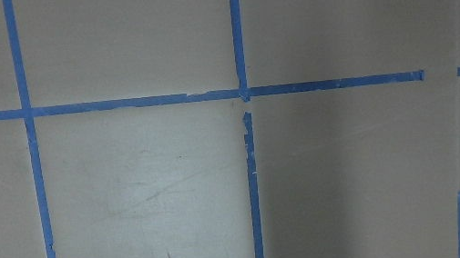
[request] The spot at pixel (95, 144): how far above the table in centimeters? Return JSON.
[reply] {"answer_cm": 0.0}
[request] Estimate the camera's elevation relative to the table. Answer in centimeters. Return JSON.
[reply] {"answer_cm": 46.7}
